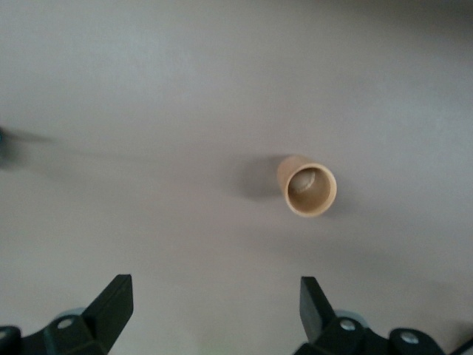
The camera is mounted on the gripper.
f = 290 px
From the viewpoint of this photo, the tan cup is 56.6 cm away.
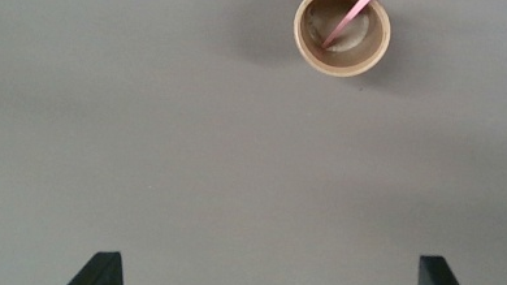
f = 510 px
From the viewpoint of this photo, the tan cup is 47.8 cm away.
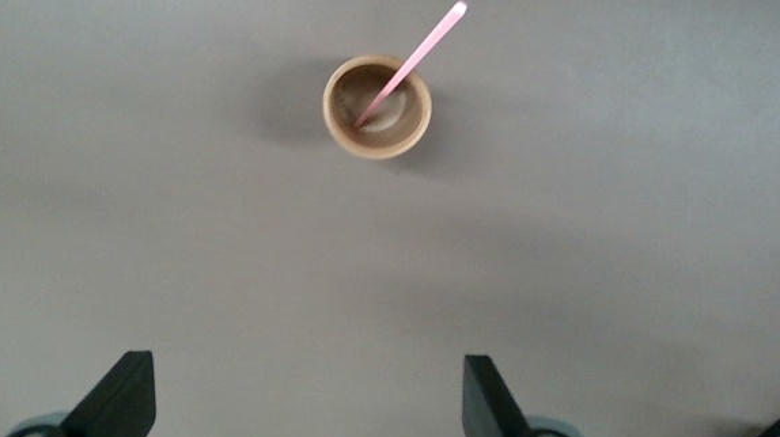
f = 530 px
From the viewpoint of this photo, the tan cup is 49.7 cm away.
